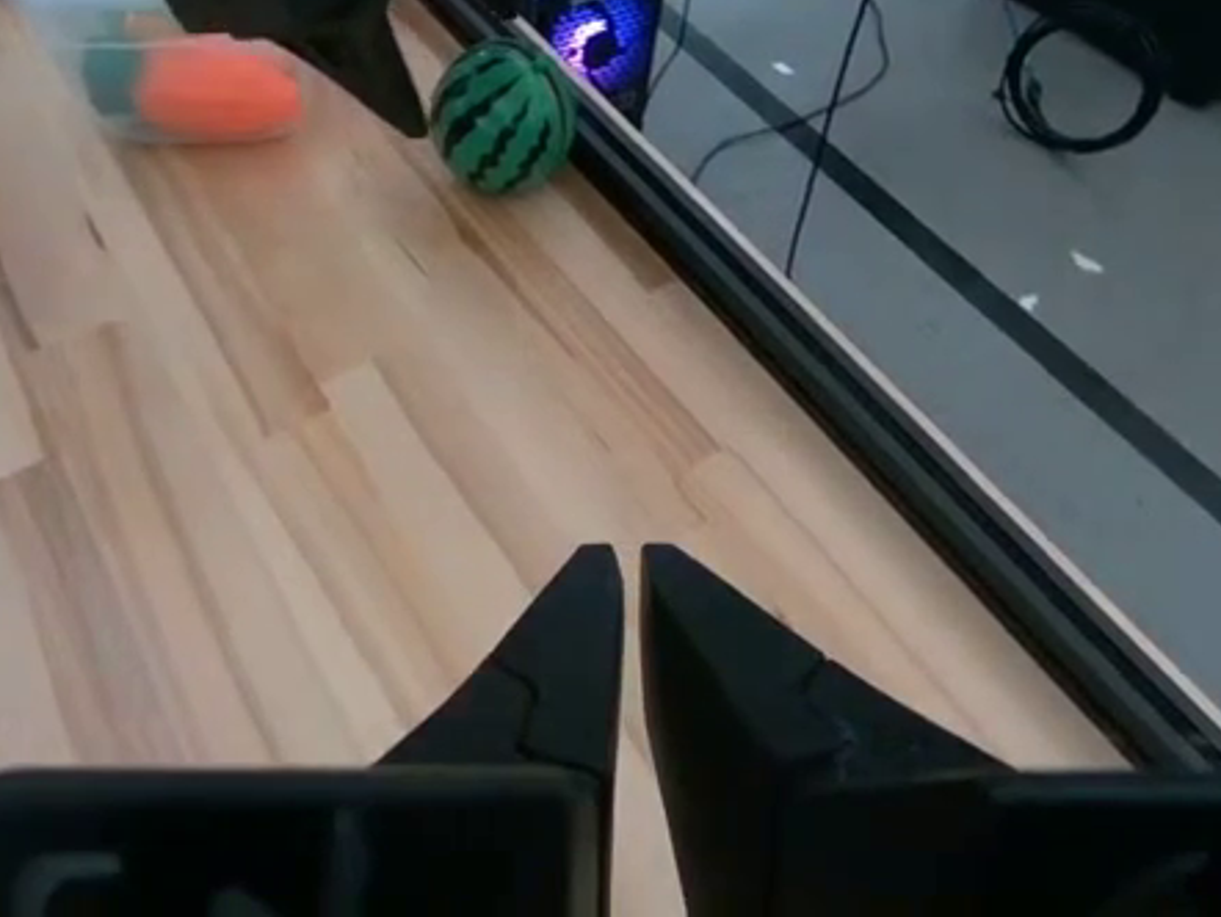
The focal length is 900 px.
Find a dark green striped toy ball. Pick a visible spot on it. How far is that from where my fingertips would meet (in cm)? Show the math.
Where the fingertips would meet: at (641, 581), depth ≈ 10.9 cm
Dark green striped toy ball: at (501, 98), depth ≈ 37.8 cm
Ahead = object depth - fingertip depth = 37.8 - 10.9 = 26.9 cm
Right of the fingertips ≈ -3.3 cm
Down from the fingertips ≈ -15.8 cm
Distance = √(ahead² + right² + down²) = √(26.9² + (-3.3)² + (-15.8)²) = 31.4 cm
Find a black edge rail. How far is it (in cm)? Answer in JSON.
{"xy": [1103, 669], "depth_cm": 28.6}
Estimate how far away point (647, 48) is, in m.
1.034
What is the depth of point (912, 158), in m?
1.730
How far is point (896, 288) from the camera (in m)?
1.534
